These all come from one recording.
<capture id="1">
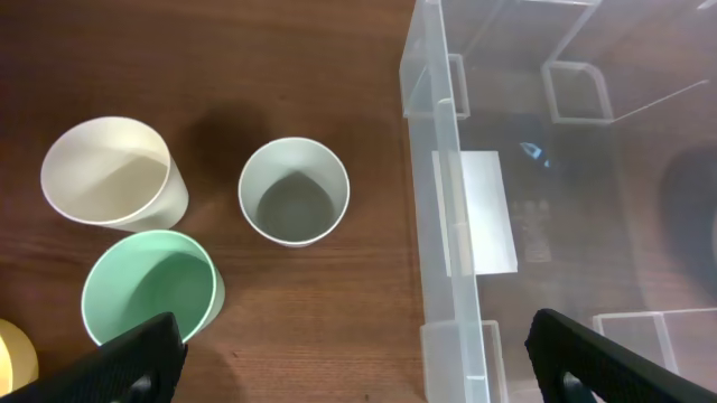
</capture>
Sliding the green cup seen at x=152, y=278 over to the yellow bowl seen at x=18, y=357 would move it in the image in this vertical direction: down.
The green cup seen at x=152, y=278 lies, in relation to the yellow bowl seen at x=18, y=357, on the right side of it in the image.
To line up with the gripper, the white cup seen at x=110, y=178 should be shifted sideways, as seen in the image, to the right.
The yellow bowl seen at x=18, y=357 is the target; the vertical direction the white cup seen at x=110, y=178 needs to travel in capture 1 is down.
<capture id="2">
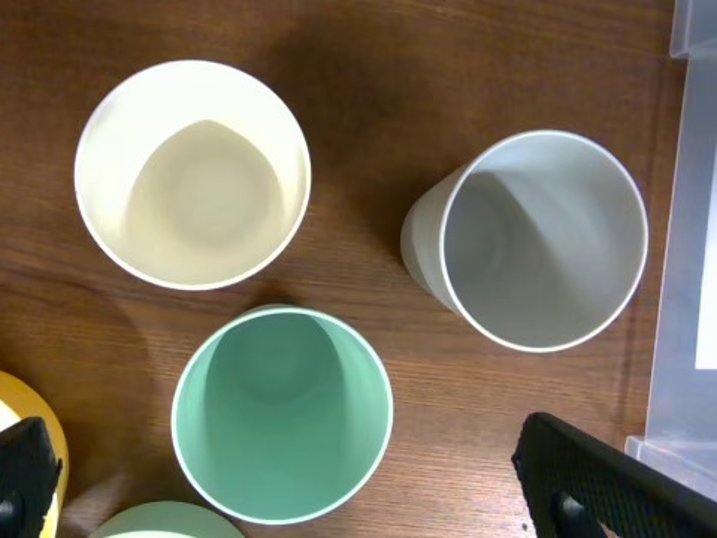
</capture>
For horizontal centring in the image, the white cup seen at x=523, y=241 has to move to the left.
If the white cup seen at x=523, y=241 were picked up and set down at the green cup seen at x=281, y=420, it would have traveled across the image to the left.
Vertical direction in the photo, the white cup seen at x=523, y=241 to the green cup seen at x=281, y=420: down.
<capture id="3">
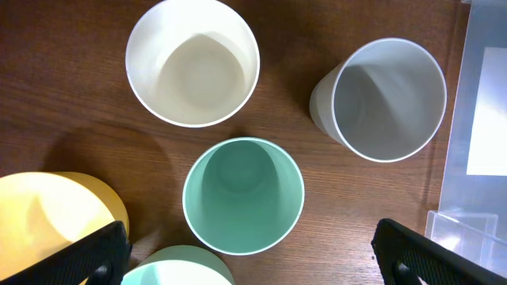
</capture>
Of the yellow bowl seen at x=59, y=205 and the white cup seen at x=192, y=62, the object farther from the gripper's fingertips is the yellow bowl.
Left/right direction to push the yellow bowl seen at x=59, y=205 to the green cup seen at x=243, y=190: right.
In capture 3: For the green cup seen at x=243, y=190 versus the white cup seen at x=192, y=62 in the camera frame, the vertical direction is down.
